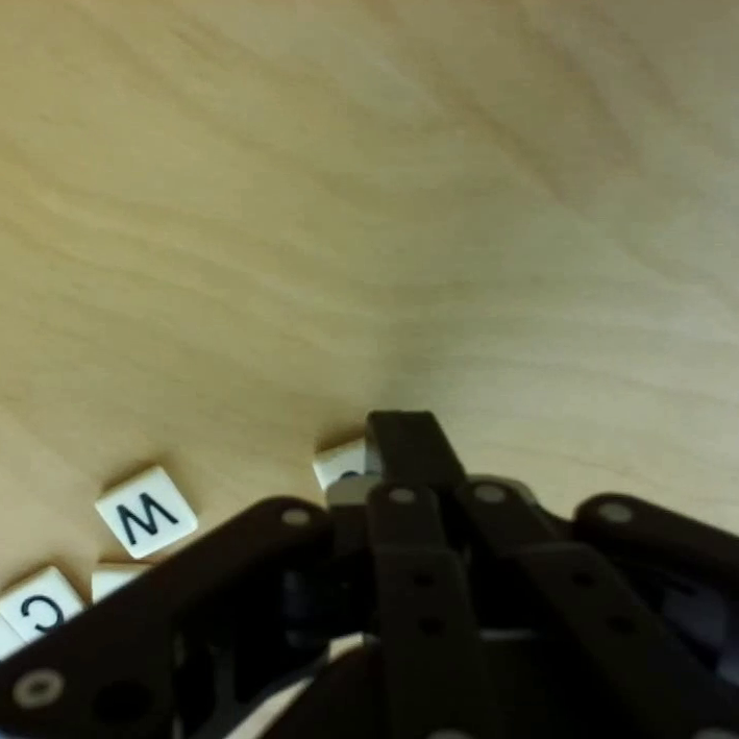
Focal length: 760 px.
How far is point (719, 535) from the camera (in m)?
0.115
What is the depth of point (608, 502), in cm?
12.3
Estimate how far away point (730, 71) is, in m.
0.148
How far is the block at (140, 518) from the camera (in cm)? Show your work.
Physical size ≈ 1.9 cm
Opposite edges: (116, 535), (179, 492)
Size in the image = √((179 − 116)² + (535 − 492)²) = 76 px
Depth = focal length × physical size ÷ size in the image = 760 × 1.9 ÷ 76 = 19.0 cm
